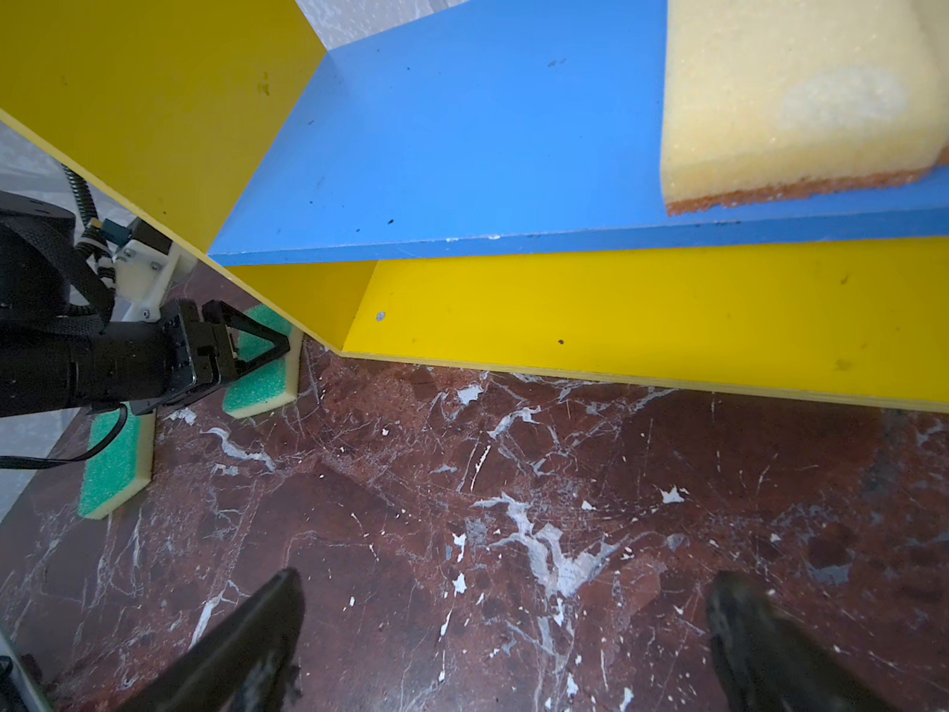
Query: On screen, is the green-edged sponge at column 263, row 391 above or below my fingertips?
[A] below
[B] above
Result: B
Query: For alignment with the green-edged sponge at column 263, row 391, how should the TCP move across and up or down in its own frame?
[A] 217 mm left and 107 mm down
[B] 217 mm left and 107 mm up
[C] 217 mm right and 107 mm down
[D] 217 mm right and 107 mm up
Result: A
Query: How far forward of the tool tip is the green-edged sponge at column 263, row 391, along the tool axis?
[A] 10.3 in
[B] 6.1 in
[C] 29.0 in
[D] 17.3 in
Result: A
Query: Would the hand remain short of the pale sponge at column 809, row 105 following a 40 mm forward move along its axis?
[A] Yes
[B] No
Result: A
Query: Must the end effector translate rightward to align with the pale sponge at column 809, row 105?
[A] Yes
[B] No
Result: A
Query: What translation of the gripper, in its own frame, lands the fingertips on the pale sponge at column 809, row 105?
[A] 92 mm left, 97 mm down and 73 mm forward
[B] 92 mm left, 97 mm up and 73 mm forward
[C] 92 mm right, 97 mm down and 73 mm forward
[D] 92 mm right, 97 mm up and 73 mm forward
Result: D
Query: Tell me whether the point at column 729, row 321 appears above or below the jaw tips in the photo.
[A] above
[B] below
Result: A
